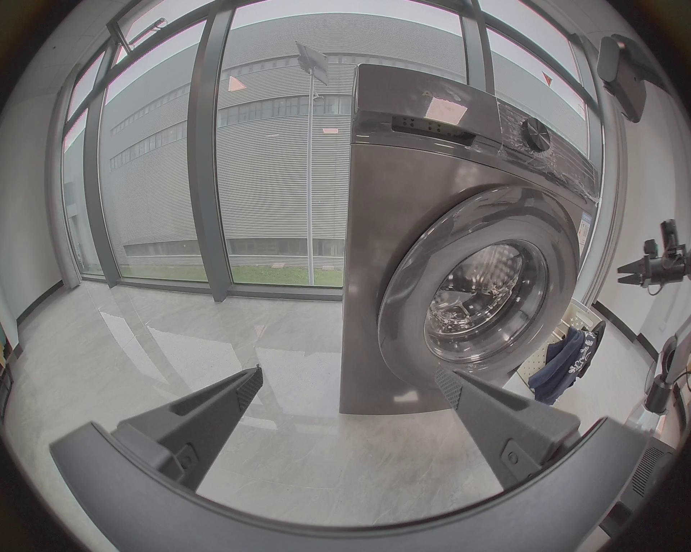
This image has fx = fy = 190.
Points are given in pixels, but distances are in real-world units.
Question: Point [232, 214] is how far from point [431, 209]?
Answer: 43.7 inches

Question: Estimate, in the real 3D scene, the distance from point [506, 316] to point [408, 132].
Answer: 19.3 inches

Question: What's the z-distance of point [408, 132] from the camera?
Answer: 8.0 inches

